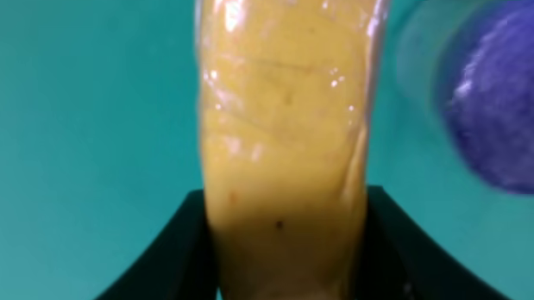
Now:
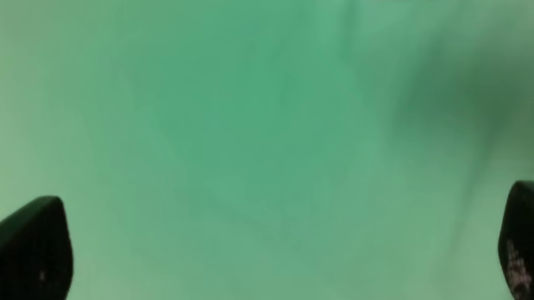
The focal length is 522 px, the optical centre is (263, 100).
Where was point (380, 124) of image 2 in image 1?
hidden
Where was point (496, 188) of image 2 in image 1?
out of view
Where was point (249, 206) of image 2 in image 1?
out of view
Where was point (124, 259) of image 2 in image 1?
out of view
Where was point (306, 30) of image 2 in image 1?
hidden
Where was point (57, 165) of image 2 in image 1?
[40, 264]
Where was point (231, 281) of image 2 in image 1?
out of view
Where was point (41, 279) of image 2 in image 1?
on the gripper
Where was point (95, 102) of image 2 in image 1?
[85, 197]
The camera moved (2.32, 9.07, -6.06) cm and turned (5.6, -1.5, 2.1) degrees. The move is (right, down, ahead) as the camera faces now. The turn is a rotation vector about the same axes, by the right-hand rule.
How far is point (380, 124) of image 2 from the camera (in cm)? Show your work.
Match in image 1: hidden, so can't triangulate
Depth by eye: about 34.2 cm
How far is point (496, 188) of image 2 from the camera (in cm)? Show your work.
Match in image 1: out of view, so can't triangulate
Depth by eye: about 33.3 cm
